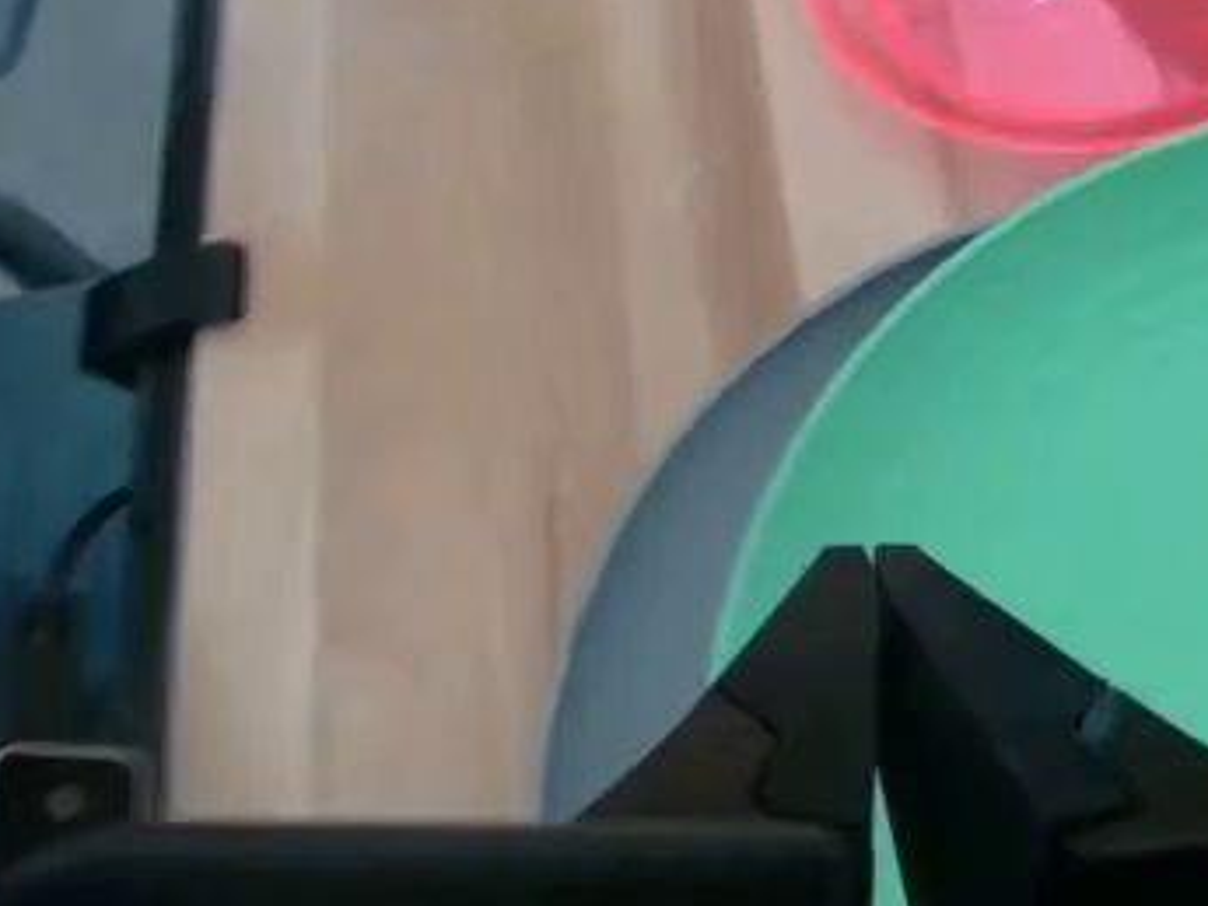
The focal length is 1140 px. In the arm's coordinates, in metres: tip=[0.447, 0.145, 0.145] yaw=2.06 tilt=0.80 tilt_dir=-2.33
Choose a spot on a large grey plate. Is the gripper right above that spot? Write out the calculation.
Large grey plate: at (663, 599)
Where the gripper would land: (1018, 735)
Error right in the picture: about -0.078 m
Error up in the picture: about 0.032 m
Picture right, in the arm's axes = (cos(yaw), sin(yaw)) = (cos(2.06), sin(2.06)) = (-0.470, 0.883)
Picture up, in the arm's axes = (-sin(yaw), cos(yaw)) = (-0.883, -0.470)
Move = error right * picture right + error up * picture up = -0.078 * (-0.470, 0.883) + 0.032 * (-0.883, -0.470) = (0.008, -0.084) m
Goal = tip + move = (0.447, 0.145) + (0.008, -0.084) = (0.455, 0.061) m
Distance to move = sqrt(0.008^2 + (-0.084)^2) = 0.084 m
Lined up (within 0.02 m)? 0.084 >= 0.02, so no
